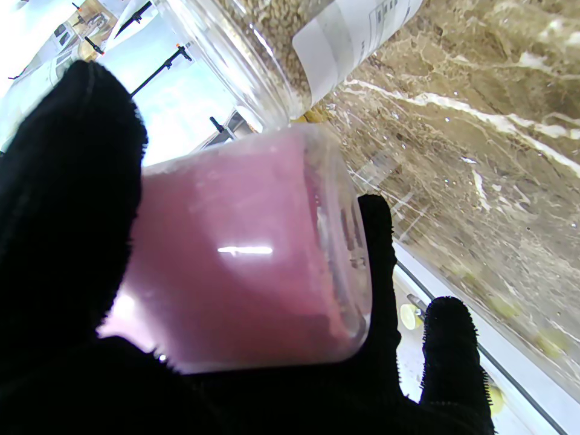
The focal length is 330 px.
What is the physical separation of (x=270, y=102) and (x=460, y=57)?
0.312ft

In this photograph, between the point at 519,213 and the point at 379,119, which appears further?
the point at 379,119

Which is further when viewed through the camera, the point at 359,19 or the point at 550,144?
the point at 550,144

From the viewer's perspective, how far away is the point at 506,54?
0.451 feet

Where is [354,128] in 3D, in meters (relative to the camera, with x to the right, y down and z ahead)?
(0.062, -0.086, 0.328)

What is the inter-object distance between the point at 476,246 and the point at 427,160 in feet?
0.338

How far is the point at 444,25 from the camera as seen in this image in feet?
0.495

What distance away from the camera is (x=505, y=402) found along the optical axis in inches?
20.72

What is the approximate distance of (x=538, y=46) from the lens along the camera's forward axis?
0.408 feet

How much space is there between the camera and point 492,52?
14.1 centimetres

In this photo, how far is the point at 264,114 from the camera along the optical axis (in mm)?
134

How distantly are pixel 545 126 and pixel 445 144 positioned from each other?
0.240 ft

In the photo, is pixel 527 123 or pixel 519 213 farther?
pixel 519 213

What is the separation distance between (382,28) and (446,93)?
0.072 metres

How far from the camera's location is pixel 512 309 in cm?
34.5

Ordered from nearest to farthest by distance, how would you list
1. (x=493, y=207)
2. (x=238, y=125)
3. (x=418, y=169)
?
(x=493, y=207) → (x=418, y=169) → (x=238, y=125)

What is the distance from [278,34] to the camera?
0.352 feet

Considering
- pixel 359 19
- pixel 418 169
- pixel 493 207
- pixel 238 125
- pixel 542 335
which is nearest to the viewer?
pixel 359 19

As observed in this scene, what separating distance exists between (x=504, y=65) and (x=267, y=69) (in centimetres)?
9.9

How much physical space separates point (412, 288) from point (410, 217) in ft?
1.014

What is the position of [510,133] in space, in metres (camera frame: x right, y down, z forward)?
(0.106, -0.040, 0.168)

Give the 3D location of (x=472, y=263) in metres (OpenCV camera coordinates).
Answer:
(0.180, 0.046, 0.341)

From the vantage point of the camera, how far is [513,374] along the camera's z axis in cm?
53.2
